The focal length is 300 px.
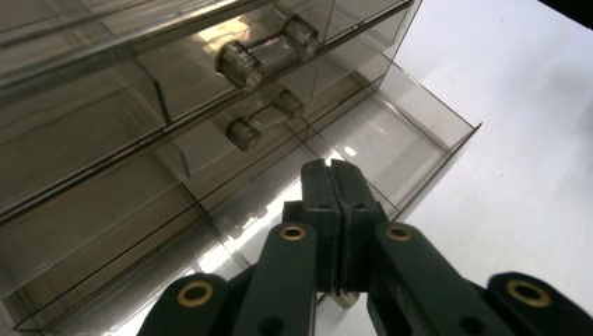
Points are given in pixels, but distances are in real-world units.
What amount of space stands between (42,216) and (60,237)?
1.3 centimetres

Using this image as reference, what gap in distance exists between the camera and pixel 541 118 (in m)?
0.235

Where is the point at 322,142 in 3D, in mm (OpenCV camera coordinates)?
(16, -16, 188)

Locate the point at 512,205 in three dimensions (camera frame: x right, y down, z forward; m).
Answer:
(0.134, 0.023, 0.187)

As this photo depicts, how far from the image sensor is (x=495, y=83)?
24.9 centimetres

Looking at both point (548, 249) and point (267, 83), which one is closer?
point (267, 83)

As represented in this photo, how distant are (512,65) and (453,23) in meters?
0.066

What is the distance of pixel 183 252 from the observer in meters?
0.143

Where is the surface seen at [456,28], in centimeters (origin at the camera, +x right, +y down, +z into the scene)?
(15.0, -13.1, 28.4)

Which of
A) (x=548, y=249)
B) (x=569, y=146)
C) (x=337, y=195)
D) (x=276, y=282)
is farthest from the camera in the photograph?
(x=569, y=146)

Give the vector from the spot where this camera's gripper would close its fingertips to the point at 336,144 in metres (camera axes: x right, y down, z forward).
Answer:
(0.015, -0.022, 0.076)

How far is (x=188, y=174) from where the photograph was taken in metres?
0.118

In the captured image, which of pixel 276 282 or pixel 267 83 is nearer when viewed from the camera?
pixel 276 282

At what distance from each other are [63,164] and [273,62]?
0.063 m

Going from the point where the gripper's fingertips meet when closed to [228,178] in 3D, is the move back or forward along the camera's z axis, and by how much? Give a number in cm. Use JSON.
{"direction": "forward", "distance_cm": 4.6}

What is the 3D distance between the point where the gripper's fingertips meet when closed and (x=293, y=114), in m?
0.035

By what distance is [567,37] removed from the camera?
0.306 meters

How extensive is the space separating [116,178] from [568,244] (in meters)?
0.236

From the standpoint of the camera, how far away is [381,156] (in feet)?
0.626

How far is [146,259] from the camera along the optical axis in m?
0.138

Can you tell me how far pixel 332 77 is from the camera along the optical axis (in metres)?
0.154

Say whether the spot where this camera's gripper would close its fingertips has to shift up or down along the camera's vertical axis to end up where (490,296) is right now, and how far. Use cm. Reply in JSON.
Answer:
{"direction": "down", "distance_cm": 1.7}

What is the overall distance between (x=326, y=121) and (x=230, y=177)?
7.1cm

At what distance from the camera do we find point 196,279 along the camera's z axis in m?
0.060

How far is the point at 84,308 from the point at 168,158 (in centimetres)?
7.9

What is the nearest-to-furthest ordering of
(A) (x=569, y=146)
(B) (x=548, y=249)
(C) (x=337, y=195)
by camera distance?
(C) (x=337, y=195) → (B) (x=548, y=249) → (A) (x=569, y=146)

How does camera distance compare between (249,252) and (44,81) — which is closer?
(44,81)
